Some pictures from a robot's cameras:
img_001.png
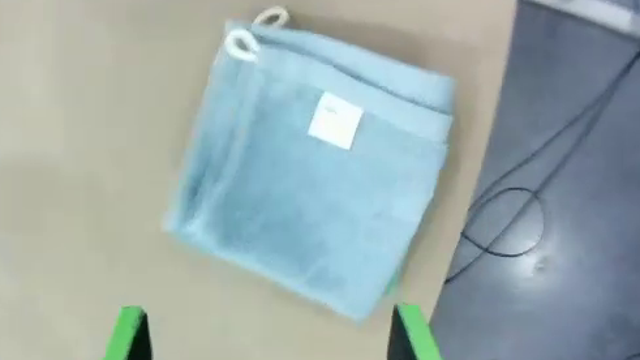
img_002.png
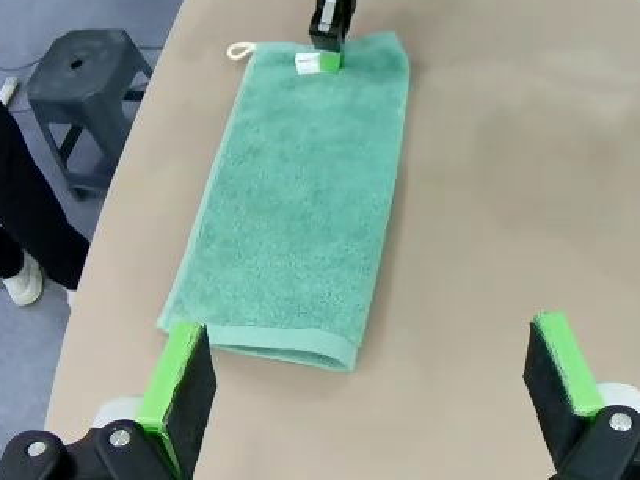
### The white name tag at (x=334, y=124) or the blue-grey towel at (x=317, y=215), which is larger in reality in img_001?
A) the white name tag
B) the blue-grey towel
B)

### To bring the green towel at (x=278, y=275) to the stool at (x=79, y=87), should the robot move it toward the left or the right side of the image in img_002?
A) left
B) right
A)

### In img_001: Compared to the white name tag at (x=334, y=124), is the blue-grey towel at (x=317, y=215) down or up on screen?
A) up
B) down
B)

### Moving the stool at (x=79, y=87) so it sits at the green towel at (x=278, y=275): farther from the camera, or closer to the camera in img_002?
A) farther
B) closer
B)

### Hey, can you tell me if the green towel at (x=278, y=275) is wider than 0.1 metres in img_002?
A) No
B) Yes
B)

